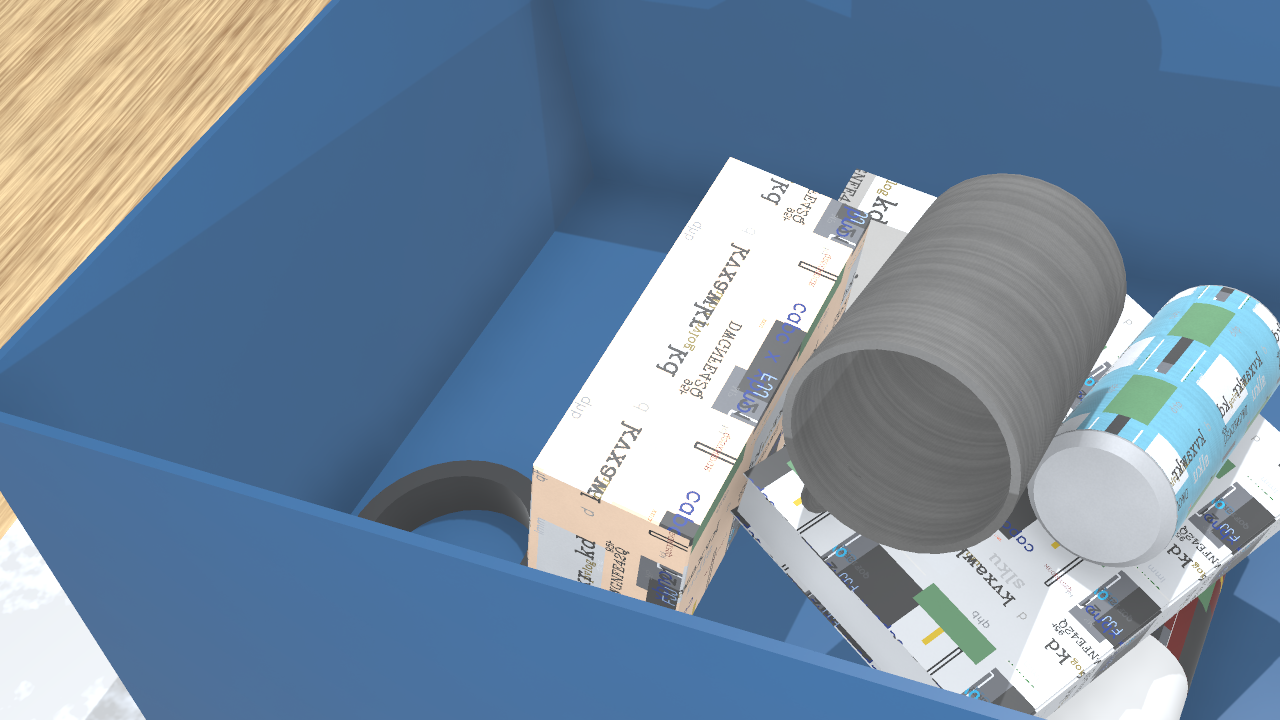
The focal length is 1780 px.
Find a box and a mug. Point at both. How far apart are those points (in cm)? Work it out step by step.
Box: pixel (693, 391), depth ≈ 62.4 cm
Mug: pixel (980, 316), depth ≈ 53.5 cm
Gap across the image ≈ 8.7 cm
Depth gap = 62.4 - 53.5 = 8.9 cm
Total distance = √(gap across the image² + depth gap²) = √(8.7² + 8.9²) = 12.4 cm
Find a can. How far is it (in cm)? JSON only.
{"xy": [1158, 427], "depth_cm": 60.2}
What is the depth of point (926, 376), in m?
0.62
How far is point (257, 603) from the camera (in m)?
0.60
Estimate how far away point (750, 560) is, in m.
0.78
